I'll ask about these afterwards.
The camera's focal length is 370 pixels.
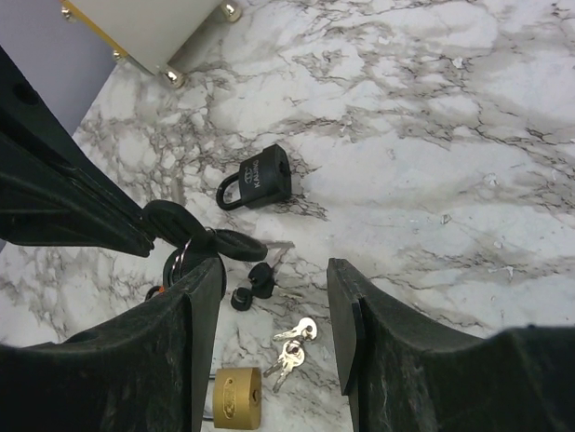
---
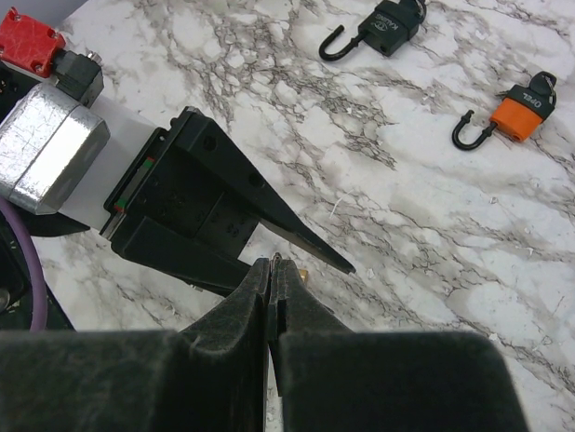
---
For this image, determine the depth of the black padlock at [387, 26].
42.7 cm.
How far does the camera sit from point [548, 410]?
30.2 cm.
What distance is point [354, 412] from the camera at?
3.0 cm.
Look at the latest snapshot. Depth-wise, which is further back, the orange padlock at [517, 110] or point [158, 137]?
The orange padlock at [517, 110].
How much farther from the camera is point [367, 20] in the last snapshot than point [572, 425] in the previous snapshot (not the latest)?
41.1 cm.
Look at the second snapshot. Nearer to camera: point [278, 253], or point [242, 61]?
Point [278, 253].
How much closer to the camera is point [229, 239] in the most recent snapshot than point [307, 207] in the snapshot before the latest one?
14.0 cm.
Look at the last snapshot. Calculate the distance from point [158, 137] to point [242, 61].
34.2 cm.
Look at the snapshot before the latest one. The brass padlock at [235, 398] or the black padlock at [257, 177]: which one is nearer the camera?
The brass padlock.
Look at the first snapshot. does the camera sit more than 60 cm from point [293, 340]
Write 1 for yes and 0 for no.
0
